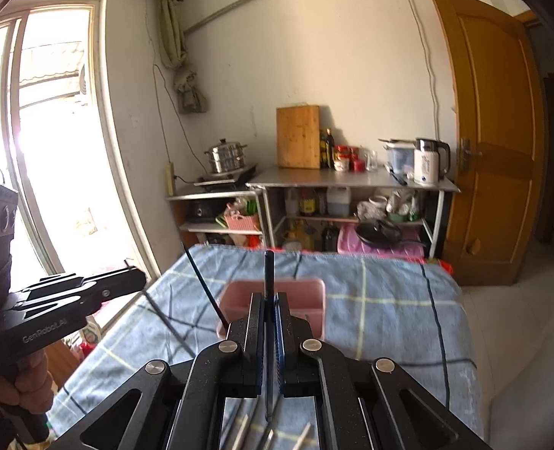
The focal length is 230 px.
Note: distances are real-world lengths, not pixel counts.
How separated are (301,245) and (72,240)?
3.731m

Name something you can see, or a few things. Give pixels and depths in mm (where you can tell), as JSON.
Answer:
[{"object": "pink plastic caddy", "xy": [306, 290], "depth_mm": 340}, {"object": "dark stick", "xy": [269, 275]}, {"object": "blue checked worktop", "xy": [382, 309], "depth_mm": 421}]

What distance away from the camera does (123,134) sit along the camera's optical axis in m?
1.164

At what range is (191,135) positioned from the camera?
1712 millimetres

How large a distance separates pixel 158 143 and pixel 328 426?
172.7cm

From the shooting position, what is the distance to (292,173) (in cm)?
149.5

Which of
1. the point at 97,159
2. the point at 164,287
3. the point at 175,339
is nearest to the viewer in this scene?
the point at 175,339

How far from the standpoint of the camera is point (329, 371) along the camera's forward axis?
0.063 metres

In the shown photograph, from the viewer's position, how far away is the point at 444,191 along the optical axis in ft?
3.171

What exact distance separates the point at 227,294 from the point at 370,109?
58.95 inches

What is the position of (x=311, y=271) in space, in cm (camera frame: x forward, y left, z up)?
(56.6, -8.5, -11.4)

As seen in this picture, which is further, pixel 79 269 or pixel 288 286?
pixel 79 269

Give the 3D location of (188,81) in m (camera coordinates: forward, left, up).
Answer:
(1.472, 0.666, 1.125)

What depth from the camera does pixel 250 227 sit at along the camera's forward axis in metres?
1.460

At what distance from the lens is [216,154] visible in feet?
4.804

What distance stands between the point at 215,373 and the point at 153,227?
1636 mm

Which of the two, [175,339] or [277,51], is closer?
[175,339]

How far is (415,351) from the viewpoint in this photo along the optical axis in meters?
0.310
